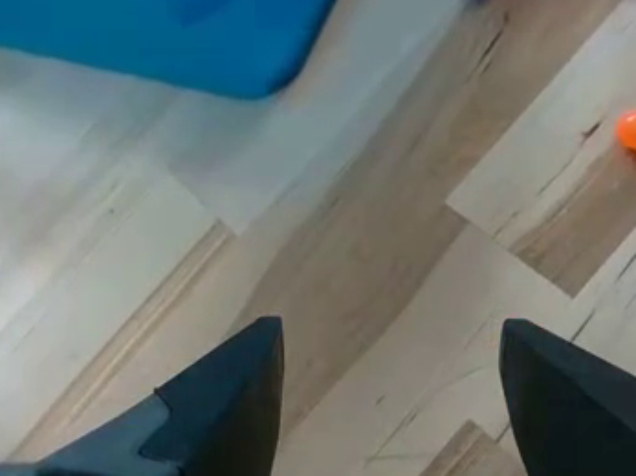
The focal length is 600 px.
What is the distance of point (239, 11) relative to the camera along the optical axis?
0.561ft

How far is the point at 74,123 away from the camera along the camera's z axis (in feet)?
0.789

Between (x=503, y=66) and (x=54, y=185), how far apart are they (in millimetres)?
169

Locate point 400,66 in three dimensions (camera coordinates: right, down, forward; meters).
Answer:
(0.027, -0.055, 0.191)

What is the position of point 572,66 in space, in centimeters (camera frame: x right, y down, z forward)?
(7.4, -5.0, 16.8)

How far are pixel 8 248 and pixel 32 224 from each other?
13 mm

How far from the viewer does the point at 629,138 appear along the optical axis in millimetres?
149

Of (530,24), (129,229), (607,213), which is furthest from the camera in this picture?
(129,229)

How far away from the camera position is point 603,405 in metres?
0.071

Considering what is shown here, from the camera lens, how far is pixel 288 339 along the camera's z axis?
0.563ft

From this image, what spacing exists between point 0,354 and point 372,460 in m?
0.140

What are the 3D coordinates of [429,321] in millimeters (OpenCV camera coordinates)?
(30, 22, 158)

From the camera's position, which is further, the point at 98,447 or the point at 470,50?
the point at 470,50

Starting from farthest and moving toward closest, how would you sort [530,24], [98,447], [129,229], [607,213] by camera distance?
[129,229] → [530,24] → [607,213] → [98,447]

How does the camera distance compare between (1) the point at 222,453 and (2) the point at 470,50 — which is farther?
(2) the point at 470,50

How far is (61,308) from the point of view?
0.684 feet

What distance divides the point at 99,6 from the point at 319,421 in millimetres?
134

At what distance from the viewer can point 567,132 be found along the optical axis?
16.2 cm

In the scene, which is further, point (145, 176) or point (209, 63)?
point (145, 176)

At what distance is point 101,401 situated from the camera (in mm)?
188

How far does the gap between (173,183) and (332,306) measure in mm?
77

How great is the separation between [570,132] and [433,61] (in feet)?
0.164

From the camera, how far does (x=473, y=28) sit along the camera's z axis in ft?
0.609
